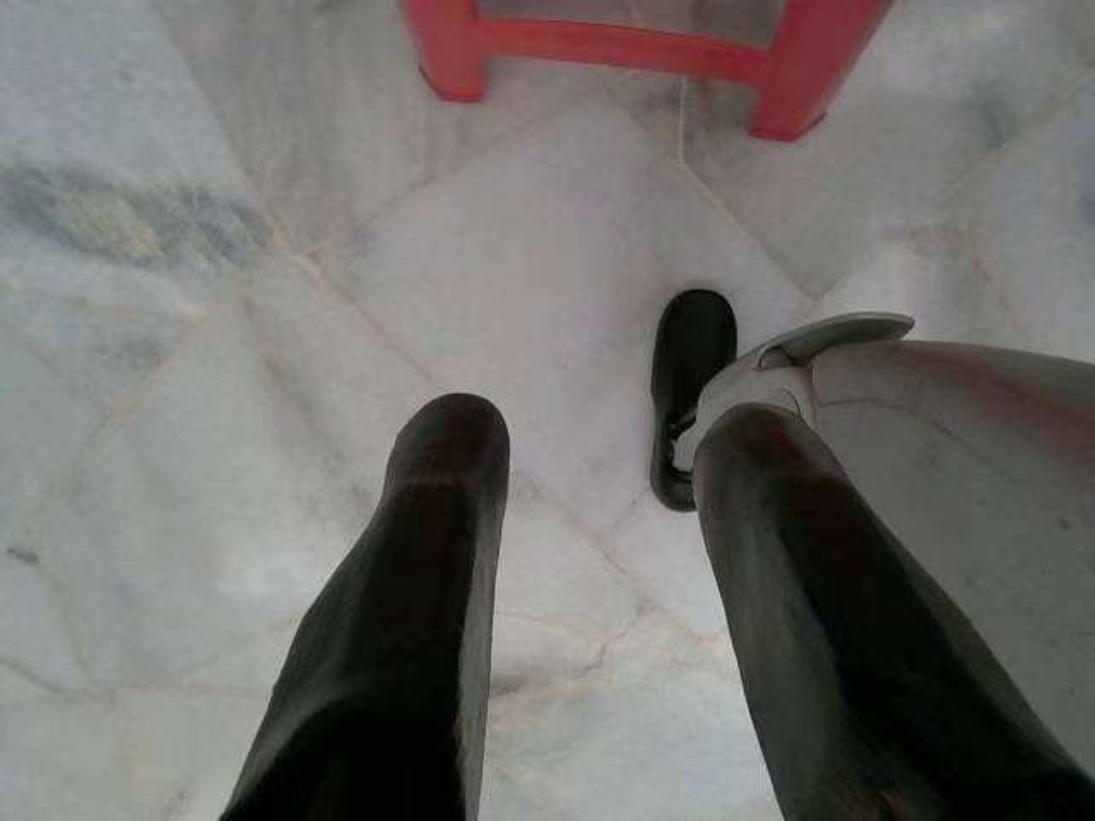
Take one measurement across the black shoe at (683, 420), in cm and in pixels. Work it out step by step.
Physical span ≈ 19.7 cm
Opposite edges: (669, 507), (705, 291)
Span in the image = sqrt((705 - 669)^2 + (507 - 291)^2) = 219 px
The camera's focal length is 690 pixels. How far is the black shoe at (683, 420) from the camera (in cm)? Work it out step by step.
Depth = focal length * physical span / span in the image = 690 * 19.7 / 219 = 62.1 cm
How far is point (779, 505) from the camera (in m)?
0.079
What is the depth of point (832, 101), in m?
0.589
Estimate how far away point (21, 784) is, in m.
0.764
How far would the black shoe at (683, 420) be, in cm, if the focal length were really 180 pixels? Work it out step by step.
Depth = focal length * physical span / span in the image = 180 * 19.7 / 219 = 16.2 cm
